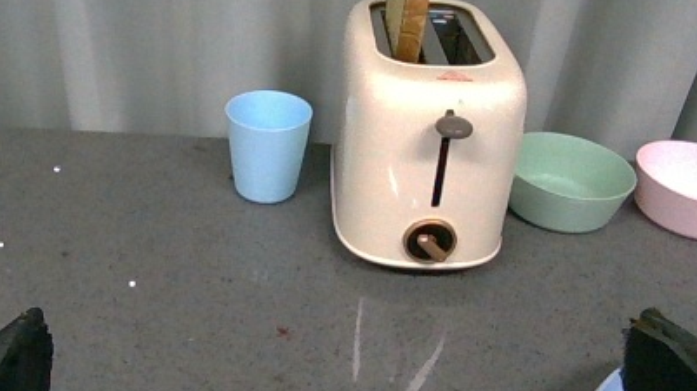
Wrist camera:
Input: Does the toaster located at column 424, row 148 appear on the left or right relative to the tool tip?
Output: Hmm, right.
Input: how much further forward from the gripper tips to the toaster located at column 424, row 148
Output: Looks like 36.2 centimeters.
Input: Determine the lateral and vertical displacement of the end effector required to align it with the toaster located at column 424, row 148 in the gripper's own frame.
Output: Move 10.0 centimeters right and 15.1 centimeters down.
